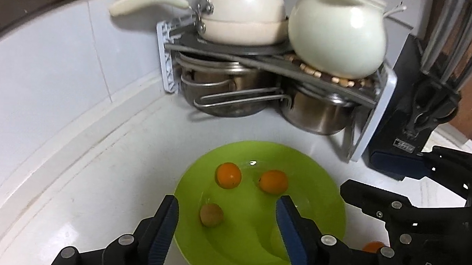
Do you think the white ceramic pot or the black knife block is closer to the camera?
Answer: The white ceramic pot is closer to the camera.
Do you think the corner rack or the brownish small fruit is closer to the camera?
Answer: The brownish small fruit is closer to the camera.
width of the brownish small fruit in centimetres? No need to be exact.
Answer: Maybe 3cm.
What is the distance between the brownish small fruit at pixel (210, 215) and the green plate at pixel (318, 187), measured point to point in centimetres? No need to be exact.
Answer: My estimate is 15cm.
